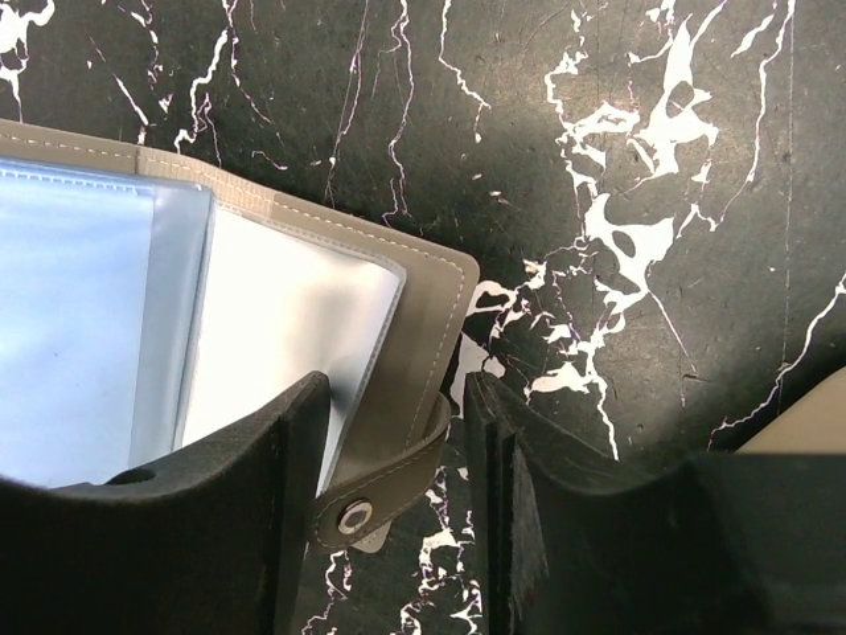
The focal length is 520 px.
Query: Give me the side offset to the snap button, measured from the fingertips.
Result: left: 0.009 m
